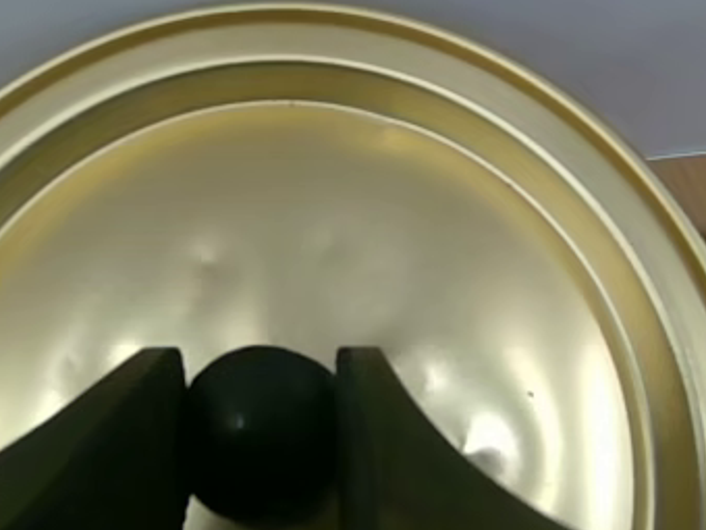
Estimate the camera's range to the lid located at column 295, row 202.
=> about 17.0 cm
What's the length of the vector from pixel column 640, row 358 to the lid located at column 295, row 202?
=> about 7.5 cm
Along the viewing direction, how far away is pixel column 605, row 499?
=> about 15.2 cm
